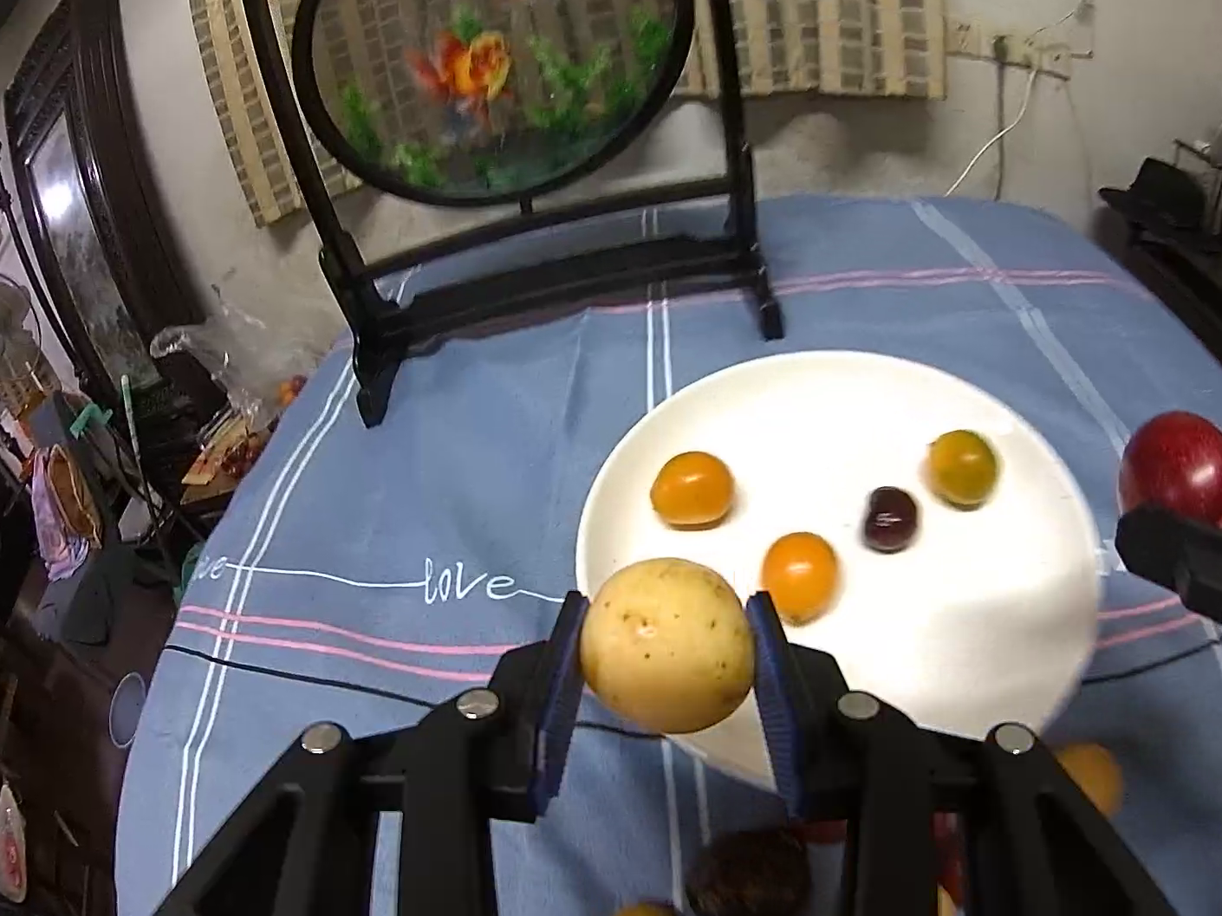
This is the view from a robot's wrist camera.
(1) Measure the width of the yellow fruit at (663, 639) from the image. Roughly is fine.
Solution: 3 cm.
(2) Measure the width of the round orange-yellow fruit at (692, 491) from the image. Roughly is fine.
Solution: 4 cm.
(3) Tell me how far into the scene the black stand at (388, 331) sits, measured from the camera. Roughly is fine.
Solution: 42 cm.
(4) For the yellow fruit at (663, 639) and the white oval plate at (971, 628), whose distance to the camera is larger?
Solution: The white oval plate.
